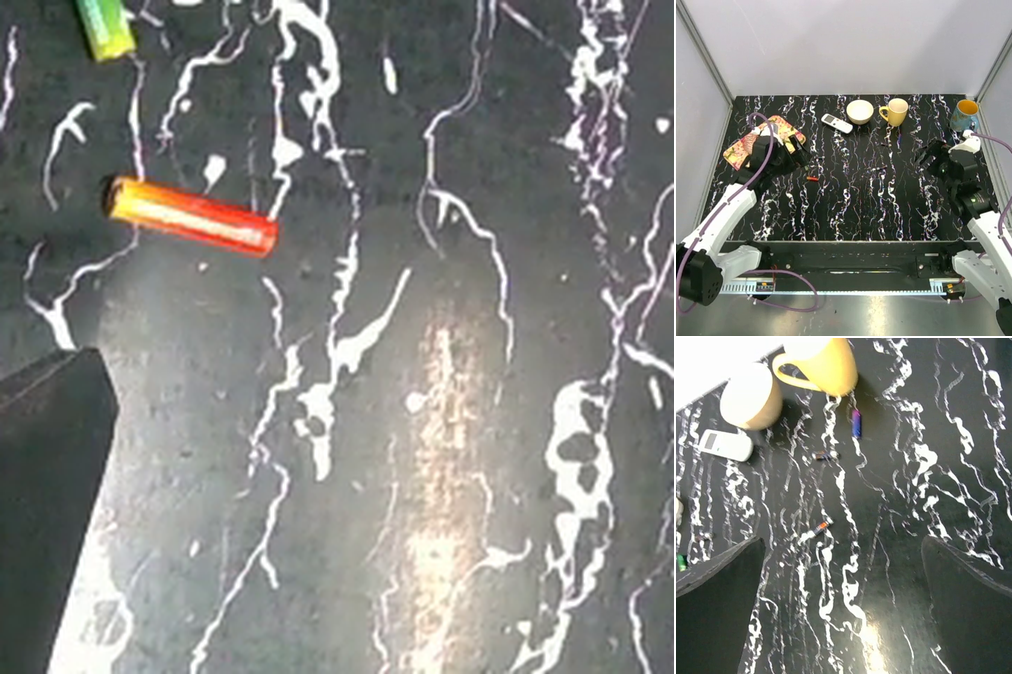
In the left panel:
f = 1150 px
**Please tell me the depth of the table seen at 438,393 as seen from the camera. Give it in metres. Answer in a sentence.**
Looking through the camera, the table seen at 438,393 is about 0.342 m away.

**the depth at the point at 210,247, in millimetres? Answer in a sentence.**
The z-distance from the camera to the point at 210,247 is 309 mm.

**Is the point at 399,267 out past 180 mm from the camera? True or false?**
true

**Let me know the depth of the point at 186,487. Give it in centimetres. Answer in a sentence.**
The depth of the point at 186,487 is 31.3 cm.

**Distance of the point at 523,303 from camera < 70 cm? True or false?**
true

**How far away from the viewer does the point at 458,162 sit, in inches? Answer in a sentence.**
From the lens, the point at 458,162 is about 13.3 in away.

